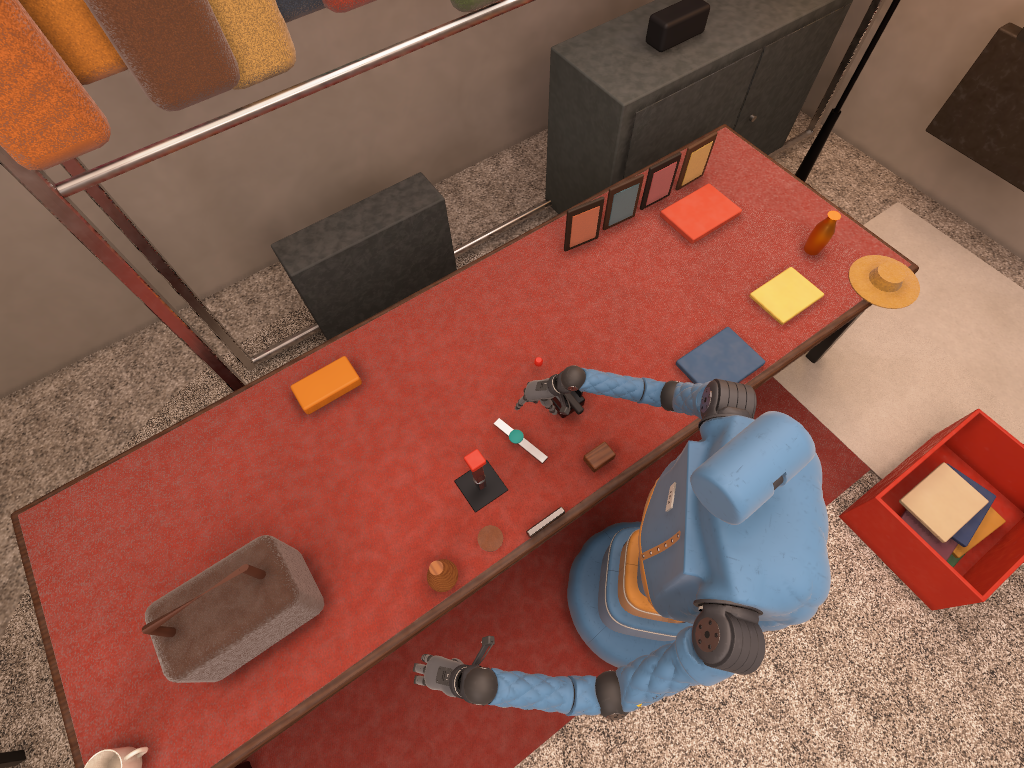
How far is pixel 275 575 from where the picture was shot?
4.736 feet

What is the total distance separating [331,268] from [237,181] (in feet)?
2.45

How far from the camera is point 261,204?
291.4 cm

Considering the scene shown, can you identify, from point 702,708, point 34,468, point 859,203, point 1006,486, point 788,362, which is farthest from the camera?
point 859,203

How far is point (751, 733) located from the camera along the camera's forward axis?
2.10 metres

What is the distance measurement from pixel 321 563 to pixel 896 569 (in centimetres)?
230.1

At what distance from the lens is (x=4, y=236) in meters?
2.33

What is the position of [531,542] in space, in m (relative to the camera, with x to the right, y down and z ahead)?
(0.061, 0.494, 1.727)

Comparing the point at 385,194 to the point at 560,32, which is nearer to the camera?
the point at 385,194

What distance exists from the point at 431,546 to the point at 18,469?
2.34 meters

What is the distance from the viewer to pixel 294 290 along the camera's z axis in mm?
3146

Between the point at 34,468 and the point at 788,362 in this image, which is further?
the point at 34,468

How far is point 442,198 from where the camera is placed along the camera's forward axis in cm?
262.7

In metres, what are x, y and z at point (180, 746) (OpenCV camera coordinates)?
(-0.892, 0.976, 1.491)

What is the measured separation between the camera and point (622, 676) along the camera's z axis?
1.18 m

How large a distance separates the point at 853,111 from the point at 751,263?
2117mm

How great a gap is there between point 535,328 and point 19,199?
217.7 cm

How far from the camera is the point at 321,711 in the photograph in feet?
7.08

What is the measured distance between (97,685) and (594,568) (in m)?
1.63

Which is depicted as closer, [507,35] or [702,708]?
[702,708]

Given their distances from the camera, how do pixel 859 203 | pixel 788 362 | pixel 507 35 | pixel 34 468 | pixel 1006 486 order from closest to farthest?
pixel 788 362
pixel 1006 486
pixel 34 468
pixel 507 35
pixel 859 203

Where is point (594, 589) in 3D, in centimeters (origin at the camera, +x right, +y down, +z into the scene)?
(32.3, 80.4, 216.8)

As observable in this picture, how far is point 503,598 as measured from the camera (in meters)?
2.34
